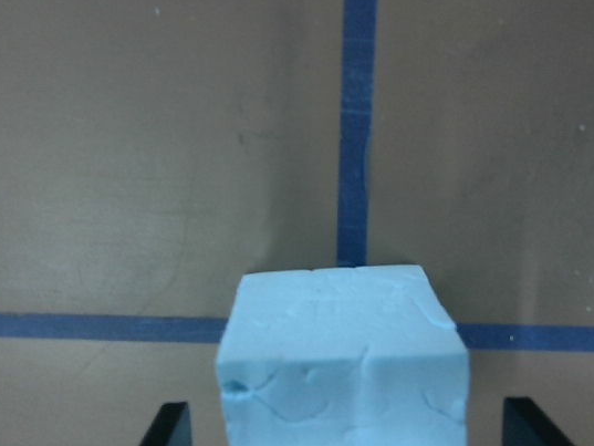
From the lens, point (x=110, y=24) is about 156 millimeters away.
The picture puts the block at (x=342, y=375) at a depth of 121 millimeters.
The picture puts point (x=160, y=45) at a depth of 158 millimeters.
